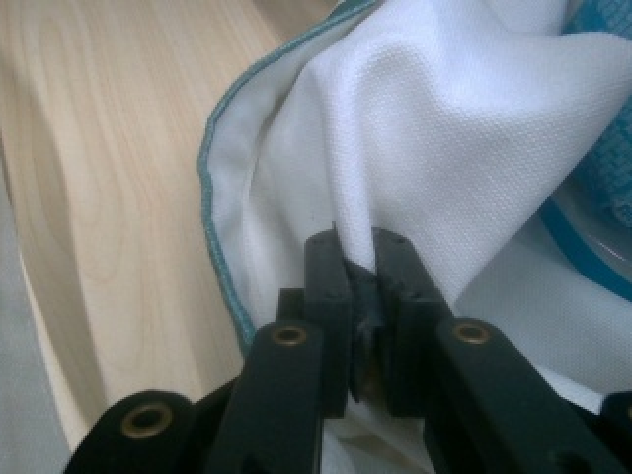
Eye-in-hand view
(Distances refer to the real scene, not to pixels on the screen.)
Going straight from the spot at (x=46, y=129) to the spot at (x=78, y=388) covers 100 mm.
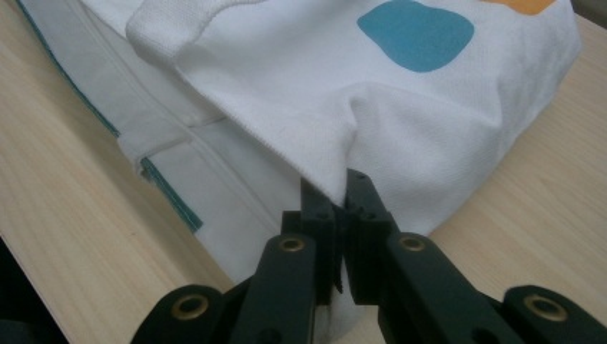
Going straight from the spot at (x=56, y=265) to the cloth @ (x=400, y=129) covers 168 mm.
